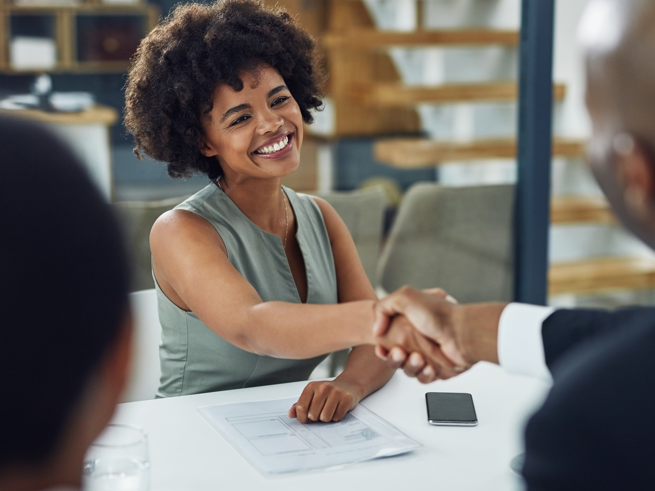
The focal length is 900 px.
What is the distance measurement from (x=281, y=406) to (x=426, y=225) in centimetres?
174

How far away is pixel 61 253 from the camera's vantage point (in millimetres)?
600

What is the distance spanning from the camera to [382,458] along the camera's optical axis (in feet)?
4.60

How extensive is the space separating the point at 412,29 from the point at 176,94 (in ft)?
5.50

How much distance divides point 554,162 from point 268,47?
189 centimetres

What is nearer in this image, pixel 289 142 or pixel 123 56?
pixel 289 142

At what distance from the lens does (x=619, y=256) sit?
3.91 meters

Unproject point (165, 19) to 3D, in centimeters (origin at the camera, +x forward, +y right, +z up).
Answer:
(219, -40, 55)

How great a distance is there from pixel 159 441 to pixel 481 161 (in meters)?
2.22

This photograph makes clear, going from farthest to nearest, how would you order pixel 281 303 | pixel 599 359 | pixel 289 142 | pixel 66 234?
1. pixel 289 142
2. pixel 281 303
3. pixel 599 359
4. pixel 66 234

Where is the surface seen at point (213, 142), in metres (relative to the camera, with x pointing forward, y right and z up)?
(2.00, -0.26, 0.23)

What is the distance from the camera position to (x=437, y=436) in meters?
1.51

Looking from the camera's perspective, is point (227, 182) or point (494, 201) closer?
point (227, 182)

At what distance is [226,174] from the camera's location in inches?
80.6

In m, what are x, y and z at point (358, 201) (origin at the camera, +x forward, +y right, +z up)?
(3.09, 0.11, 0.15)

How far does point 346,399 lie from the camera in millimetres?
1591

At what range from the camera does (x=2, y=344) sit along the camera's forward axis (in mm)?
585

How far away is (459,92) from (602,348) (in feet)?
9.14

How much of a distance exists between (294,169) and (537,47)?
162 cm

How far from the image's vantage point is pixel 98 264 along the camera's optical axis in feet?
2.03

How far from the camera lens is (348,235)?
7.08 ft

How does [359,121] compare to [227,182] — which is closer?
[227,182]

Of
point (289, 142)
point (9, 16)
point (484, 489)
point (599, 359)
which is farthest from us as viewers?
point (9, 16)
